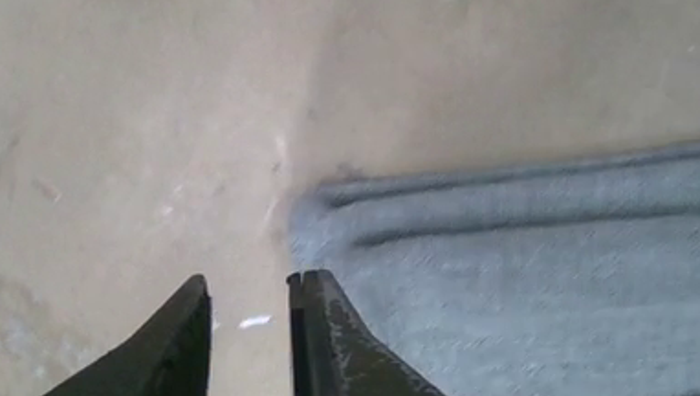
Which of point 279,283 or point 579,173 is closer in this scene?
point 579,173

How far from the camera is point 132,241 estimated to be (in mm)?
229

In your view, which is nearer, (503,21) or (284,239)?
(503,21)

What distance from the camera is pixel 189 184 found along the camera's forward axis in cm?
22.1

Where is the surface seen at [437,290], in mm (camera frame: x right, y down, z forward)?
(23, 25, 215)

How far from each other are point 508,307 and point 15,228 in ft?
0.48

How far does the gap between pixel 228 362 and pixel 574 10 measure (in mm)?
137

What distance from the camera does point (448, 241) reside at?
0.21m

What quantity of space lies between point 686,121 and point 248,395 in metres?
0.14

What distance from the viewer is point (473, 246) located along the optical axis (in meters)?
0.21

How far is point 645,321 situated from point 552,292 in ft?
0.08

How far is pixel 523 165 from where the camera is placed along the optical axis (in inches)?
8.06

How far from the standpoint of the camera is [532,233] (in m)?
0.21

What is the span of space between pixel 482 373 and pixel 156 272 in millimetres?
97

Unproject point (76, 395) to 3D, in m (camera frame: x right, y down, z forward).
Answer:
(-0.031, 0.022, 0.089)

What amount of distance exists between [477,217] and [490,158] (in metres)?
0.02

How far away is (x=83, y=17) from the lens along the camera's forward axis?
0.701ft

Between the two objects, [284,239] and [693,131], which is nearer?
[693,131]

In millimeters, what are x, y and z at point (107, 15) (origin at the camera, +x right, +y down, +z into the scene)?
(-67, -50, 212)

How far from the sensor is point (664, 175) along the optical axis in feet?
0.65

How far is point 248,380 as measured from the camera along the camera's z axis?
234 millimetres
